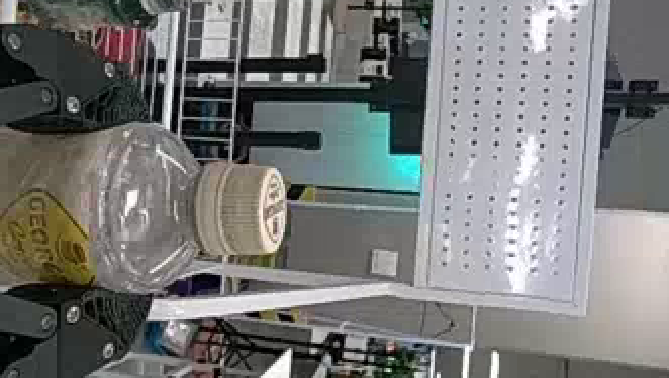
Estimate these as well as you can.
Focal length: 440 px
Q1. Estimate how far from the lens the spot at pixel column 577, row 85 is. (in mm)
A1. 524 mm

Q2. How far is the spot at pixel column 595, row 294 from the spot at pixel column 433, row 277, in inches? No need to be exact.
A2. 72 in

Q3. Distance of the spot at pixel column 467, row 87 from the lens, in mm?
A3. 533 mm

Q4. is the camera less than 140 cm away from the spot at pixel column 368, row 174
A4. nope

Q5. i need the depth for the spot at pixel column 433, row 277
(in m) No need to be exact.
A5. 0.52 m

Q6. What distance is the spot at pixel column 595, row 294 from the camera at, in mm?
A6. 1994 mm

